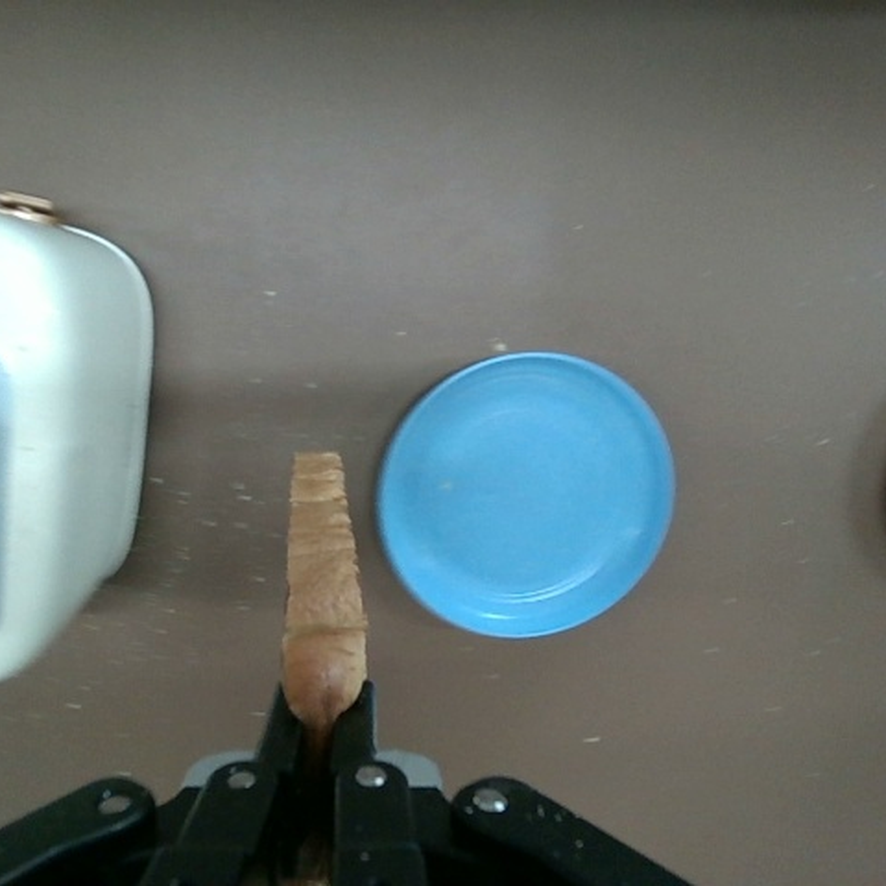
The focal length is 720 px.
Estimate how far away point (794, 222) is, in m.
0.48
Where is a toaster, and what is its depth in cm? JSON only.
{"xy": [2, 322], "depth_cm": 29.5}
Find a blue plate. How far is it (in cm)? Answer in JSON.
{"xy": [528, 475], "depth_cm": 49.2}
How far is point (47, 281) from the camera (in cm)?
29.9
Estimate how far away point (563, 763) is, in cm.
54.9
